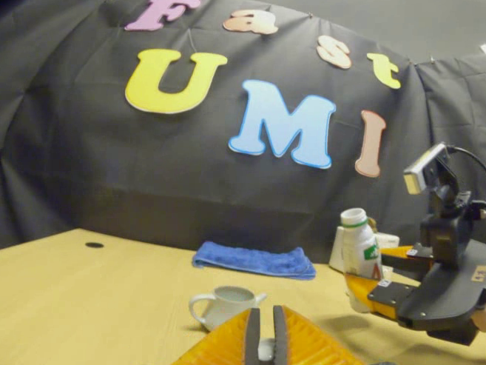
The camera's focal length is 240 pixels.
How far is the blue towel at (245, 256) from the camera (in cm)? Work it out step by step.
Actual size ≈ 36.4 cm
Opposite edges: (197, 251), (312, 264)
Size in pixels = √((312 − 197)² + (264 − 251)²) = 116 px
Distance from the camera = focal length × actual size ÷ size in pixels = 240 × 36.4 ÷ 116 = 75.3 cm
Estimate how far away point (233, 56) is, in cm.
77.6
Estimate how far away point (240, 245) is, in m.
0.817
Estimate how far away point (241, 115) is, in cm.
78.1
